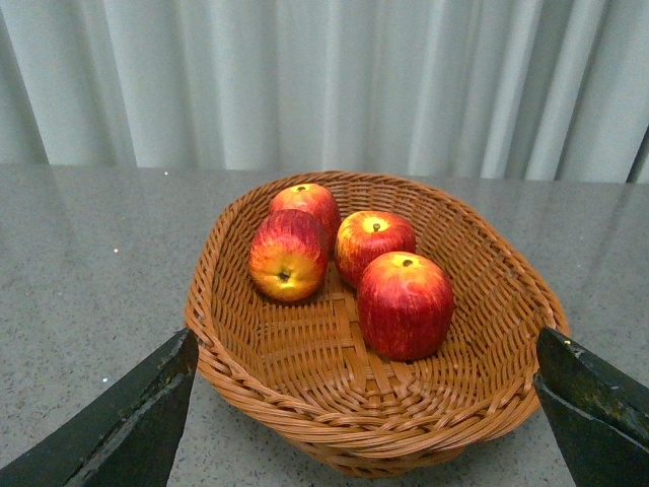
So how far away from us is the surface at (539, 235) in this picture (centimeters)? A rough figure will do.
49 cm

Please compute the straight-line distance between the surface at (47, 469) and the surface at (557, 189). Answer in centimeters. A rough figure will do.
71 cm

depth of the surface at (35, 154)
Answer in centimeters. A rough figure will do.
70 cm

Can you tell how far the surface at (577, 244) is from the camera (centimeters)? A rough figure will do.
47 cm

